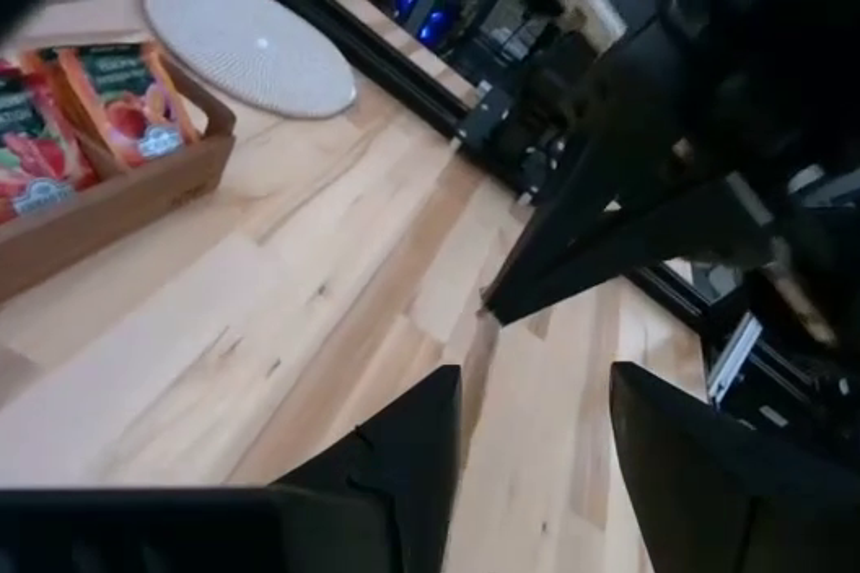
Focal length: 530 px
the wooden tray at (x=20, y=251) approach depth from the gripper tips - 144mm.
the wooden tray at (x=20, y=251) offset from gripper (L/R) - 235mm left.
